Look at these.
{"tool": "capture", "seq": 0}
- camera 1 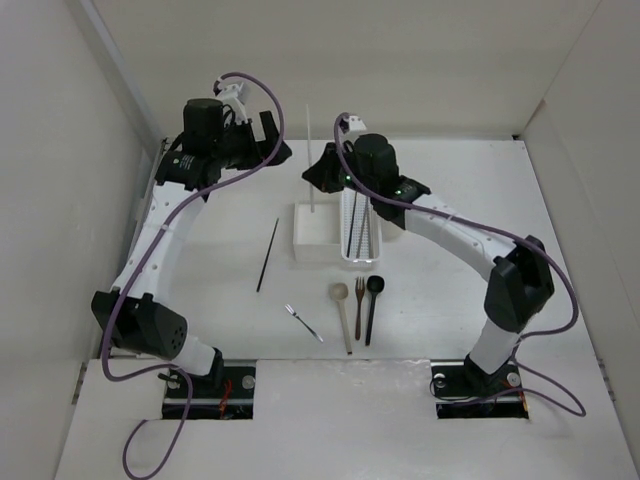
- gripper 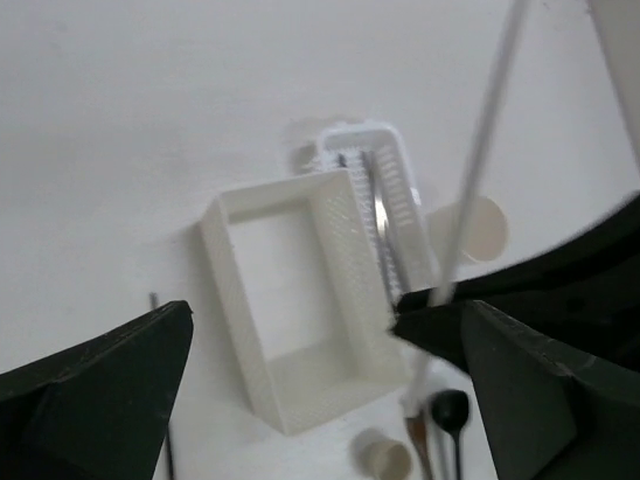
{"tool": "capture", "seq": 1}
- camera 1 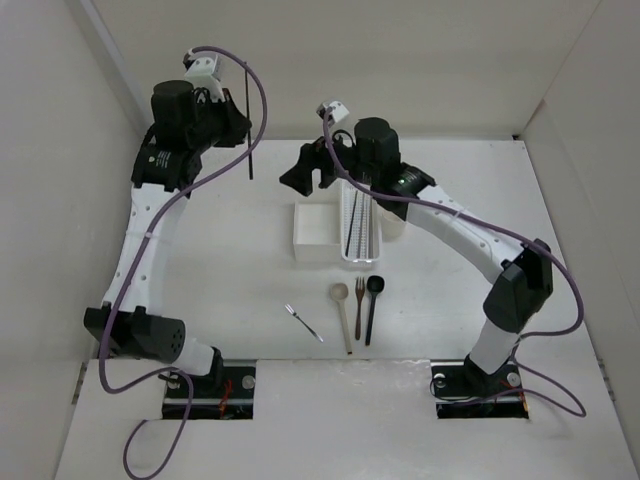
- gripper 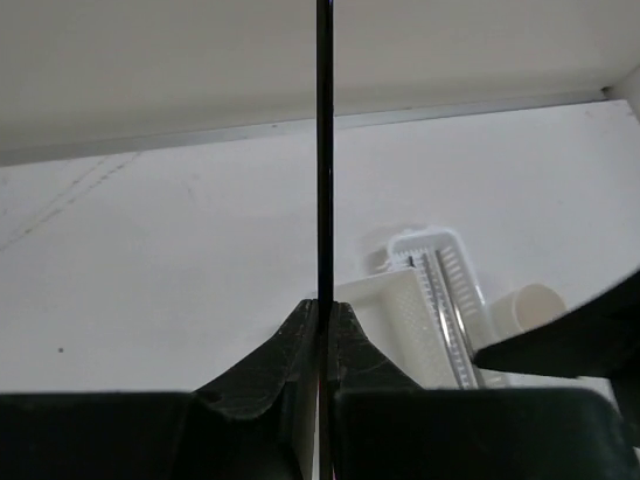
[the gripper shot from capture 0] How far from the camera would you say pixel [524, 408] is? 9.7cm
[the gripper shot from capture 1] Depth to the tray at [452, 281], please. 58.3cm
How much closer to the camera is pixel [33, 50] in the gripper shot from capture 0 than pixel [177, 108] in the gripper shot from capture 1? 16.0cm
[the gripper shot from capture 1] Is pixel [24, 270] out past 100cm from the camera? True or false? false
